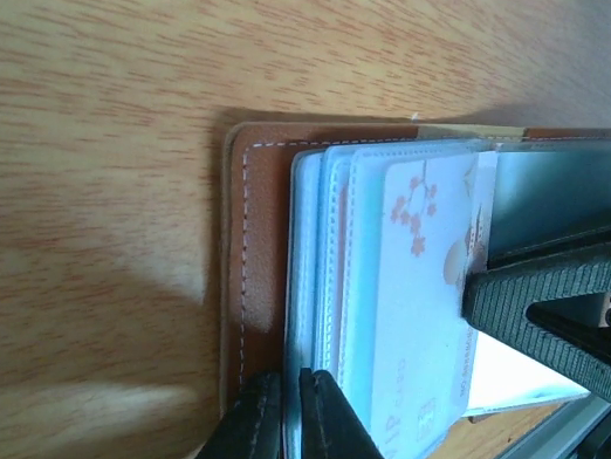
[request] How far back from the lens is pixel column 29, row 27 (cm)?
[reply] 5.7 cm.
[request] How much farther from the camera is pixel column 248, row 321 than pixel column 41, row 134 (cm)?
[reply] 2.8 cm.
[request] Could you figure out which of pixel column 19, row 223 and pixel column 418, row 49 is farther away?
[reply] Pixel column 418, row 49.
[request] Roughly how far is pixel column 416, row 218 from pixel column 29, row 27 in the actual scene (cm)?
[reply] 8.3 cm.
[request] How distant is pixel column 418, row 49 from pixel column 334, row 294 (cm)?
[reply] 6.4 cm.
[request] Please verify whether the lens is less than 20 cm from pixel column 334, row 294.
[reply] Yes.
[request] Tell me how far into the scene pixel column 416, row 218 sits, measured from the camera. (in cm)
[reply] 10.8 cm.
